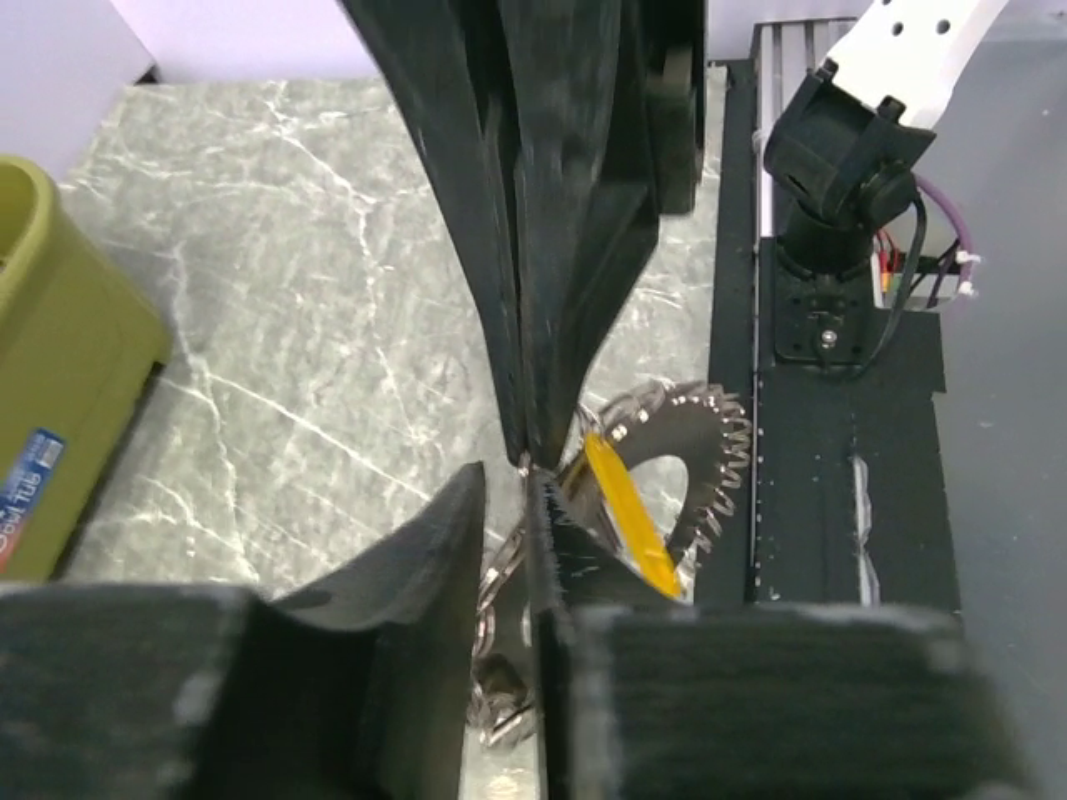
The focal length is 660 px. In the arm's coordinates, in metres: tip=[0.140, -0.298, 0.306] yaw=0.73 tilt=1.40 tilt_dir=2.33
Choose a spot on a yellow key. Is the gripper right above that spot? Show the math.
Yellow key: at (609, 470)
Going straight down, the gripper lands at: (601, 666)
Offset right in the image ≈ 0.023 m
Offset up in the image ≈ 0.014 m
Image right, in the arm's axes = (cos(yaw), sin(yaw)) = (cos(0.73), sin(0.73)) = (0.745, 0.667)
Image up, in the arm's axes = (-sin(yaw), cos(yaw)) = (-0.667, 0.745)
Move = offset right × image right + offset up × image up = 0.023 × (0.745, 0.667) + 0.014 × (-0.667, 0.745) = (0.008, 0.026) m
New position = tip + move = (0.140, -0.298) + (0.008, 0.026) = (0.148, -0.272) m
Length of the move = √(0.008² + 0.026²) = 0.027 m
Lined up (within 0.02 m)? 0.027 ≥ 0.02, so no
